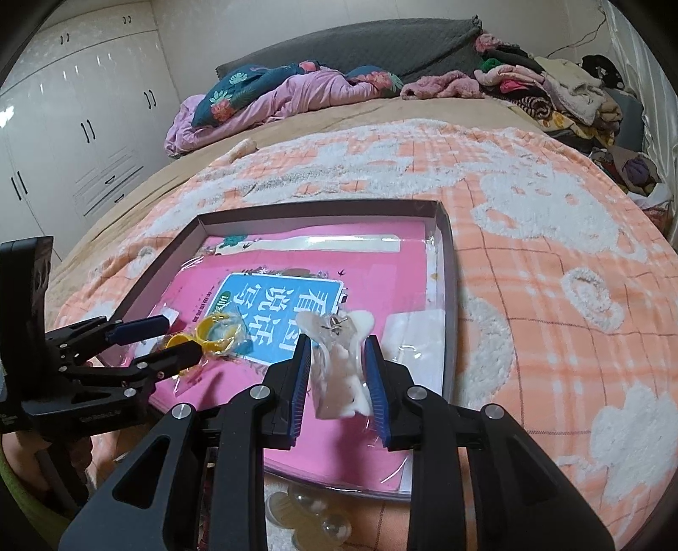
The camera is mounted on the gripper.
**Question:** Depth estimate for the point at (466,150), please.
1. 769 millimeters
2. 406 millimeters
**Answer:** 2

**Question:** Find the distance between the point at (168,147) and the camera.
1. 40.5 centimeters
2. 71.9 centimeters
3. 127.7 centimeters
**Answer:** 3

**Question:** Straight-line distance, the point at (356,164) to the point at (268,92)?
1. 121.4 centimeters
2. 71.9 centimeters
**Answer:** 1

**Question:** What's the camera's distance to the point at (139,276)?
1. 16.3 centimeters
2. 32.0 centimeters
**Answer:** 2

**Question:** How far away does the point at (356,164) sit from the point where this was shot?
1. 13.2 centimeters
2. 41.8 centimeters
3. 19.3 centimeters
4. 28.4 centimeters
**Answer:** 2

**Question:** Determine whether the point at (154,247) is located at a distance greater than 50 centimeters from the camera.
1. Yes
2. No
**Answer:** 2

